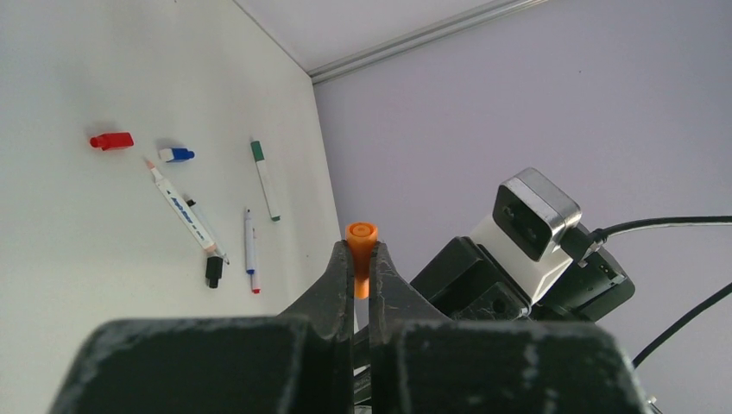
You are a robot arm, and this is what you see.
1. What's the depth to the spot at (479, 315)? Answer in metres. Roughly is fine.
About 0.21 metres.
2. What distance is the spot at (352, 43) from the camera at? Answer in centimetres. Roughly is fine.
About 82 centimetres.
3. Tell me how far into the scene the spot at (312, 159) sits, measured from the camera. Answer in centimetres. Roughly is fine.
It's about 75 centimetres away.
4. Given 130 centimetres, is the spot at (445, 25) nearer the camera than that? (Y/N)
Y.
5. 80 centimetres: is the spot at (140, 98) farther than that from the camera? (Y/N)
N.
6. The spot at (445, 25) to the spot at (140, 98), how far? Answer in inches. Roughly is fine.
It comes to 26 inches.
